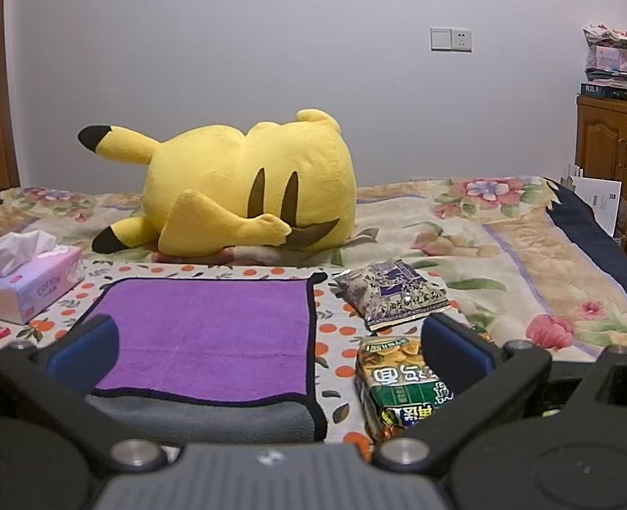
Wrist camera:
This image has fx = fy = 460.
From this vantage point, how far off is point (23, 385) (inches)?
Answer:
Depth: 2.7 inches.
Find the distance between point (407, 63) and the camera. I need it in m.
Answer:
The depth is 1.677 metres.
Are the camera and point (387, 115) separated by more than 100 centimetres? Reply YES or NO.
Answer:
YES
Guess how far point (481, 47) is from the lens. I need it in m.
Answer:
Around 1.634 metres.
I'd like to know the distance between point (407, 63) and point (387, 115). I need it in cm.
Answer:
The distance is about 22.8 centimetres.
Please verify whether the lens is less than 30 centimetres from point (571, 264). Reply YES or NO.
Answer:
NO
